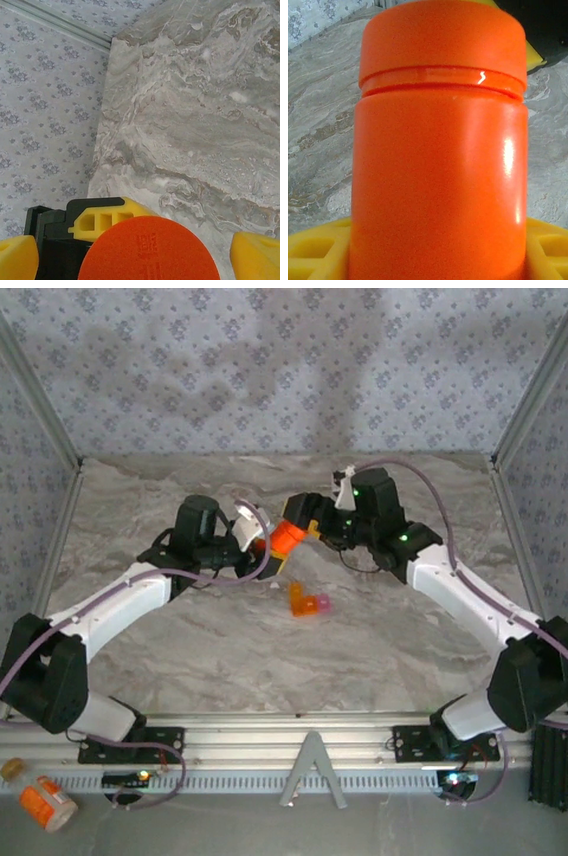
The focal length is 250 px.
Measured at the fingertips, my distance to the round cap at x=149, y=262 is 1.3 centimeters.
